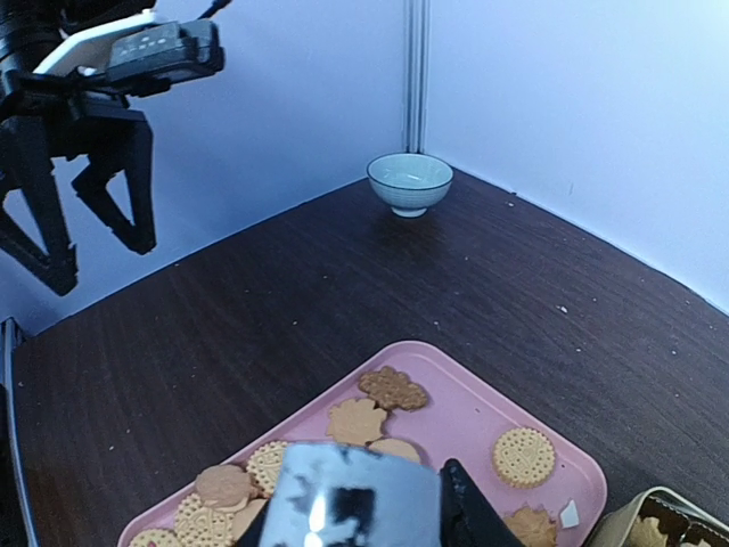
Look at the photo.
Input: closer one? the spot at pixel (x=354, y=309) / the spot at pixel (x=286, y=132)
Output: The closer one is the spot at pixel (x=354, y=309).
Input: depth check: the spot at pixel (x=157, y=325) beyond the spot at pixel (x=138, y=405)? Write 1 for yes and 0 for no.
Output: 1
Input: Guess how far the spot at pixel (x=362, y=294) is from the lens.
Output: Estimated at 15.5 inches.
Input: How far is the spot at pixel (x=353, y=377) from where the picture was taken?
Output: It's roughly 11.9 inches from the lens.
